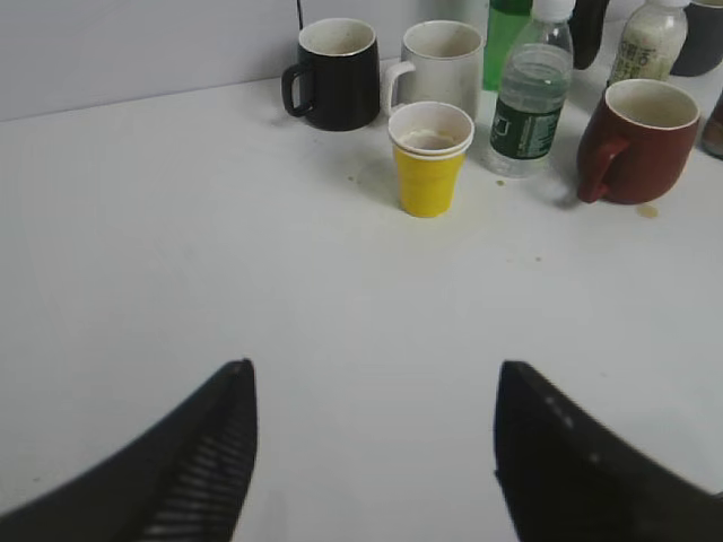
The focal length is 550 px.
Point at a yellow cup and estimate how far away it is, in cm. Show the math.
Pixel: (430, 132)
Edges: (431, 102), (431, 216)
Span in the image = 216 - 102 = 114 px
True span ≈ 10.0 cm
Distance from the camera = focal length · true span / span in the image = 550 · 10.0 / 114 = 48.2 cm
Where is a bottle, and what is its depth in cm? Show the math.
Pixel: (538, 68)
Edges: (502, 80), (566, 94)
Span in the image = √((566 - 502)² + (94 - 80)²) = 66 px
True span ≈ 5.6 cm
Distance from the camera = focal length · true span / span in the image = 550 · 5.6 / 66 = 46.7 cm
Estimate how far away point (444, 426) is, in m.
0.37
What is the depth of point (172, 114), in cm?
63.2
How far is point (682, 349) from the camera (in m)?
0.41
